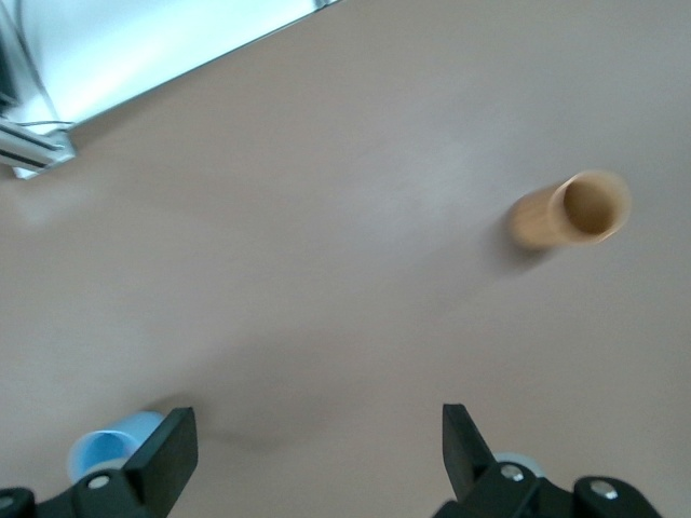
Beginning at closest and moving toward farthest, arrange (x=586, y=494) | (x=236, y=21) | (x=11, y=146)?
(x=586, y=494), (x=11, y=146), (x=236, y=21)

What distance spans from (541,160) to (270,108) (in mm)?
395

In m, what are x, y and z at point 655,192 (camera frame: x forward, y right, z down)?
(0.596, 0.443, -0.098)

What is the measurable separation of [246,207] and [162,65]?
23.7cm

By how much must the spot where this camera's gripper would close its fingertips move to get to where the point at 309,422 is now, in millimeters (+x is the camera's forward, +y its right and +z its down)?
(436, -45, 173)

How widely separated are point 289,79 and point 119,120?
0.828 ft

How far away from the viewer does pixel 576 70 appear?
59.4cm

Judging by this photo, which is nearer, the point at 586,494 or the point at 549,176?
the point at 586,494

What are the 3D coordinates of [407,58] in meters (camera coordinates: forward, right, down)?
(0.594, 0.085, -0.289)

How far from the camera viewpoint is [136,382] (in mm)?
597

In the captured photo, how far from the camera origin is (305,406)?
23.60 inches

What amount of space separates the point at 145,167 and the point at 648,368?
2.562 ft

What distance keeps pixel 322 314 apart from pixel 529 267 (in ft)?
1.000

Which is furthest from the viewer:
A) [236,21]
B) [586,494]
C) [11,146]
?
[236,21]

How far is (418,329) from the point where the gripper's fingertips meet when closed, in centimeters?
45.0

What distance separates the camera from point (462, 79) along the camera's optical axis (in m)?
0.594

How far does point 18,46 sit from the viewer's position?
1.933 ft

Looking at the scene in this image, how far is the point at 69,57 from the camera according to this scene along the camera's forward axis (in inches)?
23.30

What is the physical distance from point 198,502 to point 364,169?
21.11 inches

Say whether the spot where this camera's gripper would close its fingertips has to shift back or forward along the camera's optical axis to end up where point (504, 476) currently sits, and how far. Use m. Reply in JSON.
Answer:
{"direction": "back", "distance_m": 0.062}

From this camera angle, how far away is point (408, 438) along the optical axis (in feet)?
1.968

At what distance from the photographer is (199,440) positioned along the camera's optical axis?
0.599 metres

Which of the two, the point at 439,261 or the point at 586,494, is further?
the point at 439,261

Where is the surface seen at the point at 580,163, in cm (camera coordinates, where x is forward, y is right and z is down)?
(59.6, 33.3, -14.0)

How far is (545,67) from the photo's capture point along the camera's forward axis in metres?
0.594

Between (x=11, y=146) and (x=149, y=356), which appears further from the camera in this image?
(x=149, y=356)

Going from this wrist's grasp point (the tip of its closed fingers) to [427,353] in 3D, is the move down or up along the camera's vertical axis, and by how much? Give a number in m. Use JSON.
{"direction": "down", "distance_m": 0.073}
